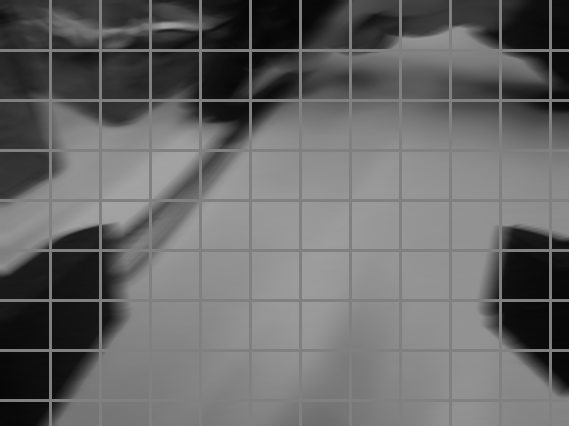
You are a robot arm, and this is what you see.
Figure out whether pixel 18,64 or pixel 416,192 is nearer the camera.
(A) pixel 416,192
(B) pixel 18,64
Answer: B
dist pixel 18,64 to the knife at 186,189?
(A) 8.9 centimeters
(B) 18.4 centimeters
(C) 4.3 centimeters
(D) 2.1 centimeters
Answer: A
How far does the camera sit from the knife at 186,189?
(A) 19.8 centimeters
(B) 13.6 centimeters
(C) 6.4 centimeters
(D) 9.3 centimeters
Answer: A
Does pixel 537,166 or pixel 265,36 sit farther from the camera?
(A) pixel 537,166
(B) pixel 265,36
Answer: A
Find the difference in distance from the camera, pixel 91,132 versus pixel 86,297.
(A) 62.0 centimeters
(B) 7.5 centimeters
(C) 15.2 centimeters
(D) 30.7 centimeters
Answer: C
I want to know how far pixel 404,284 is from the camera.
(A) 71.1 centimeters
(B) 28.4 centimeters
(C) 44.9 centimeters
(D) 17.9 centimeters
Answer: D
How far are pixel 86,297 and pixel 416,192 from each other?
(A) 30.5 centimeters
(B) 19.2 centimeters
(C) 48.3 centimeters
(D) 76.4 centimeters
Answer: B
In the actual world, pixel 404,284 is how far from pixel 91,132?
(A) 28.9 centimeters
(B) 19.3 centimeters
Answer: B
